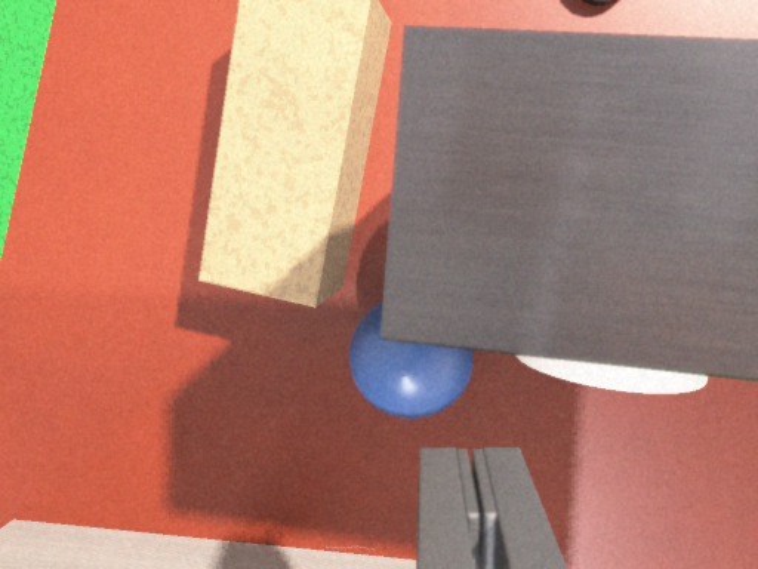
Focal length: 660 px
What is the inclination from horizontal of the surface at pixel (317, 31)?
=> 0°
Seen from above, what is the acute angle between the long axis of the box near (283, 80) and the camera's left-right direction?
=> 79°
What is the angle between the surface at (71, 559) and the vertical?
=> 0°
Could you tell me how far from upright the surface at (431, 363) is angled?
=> 65°
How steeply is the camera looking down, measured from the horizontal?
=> 77°
